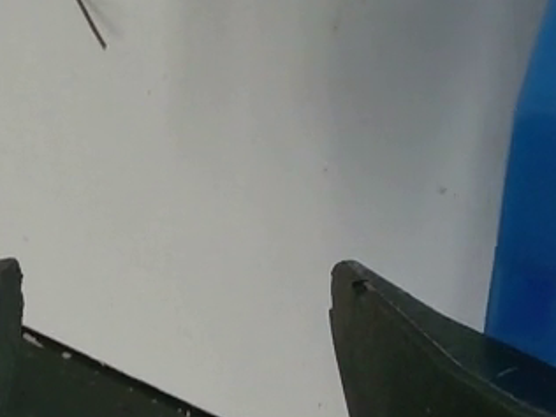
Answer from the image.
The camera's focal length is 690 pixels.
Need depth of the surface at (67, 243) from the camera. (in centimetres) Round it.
Around 32 cm.
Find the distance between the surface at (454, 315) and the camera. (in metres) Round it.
Depth: 0.24 m.
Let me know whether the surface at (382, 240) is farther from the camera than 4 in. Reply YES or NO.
YES.
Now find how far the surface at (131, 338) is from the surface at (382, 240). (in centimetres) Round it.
14 cm or so.
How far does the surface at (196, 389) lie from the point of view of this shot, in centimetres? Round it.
Somewhere near 32 cm.
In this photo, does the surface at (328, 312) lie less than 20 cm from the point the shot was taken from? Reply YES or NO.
NO.
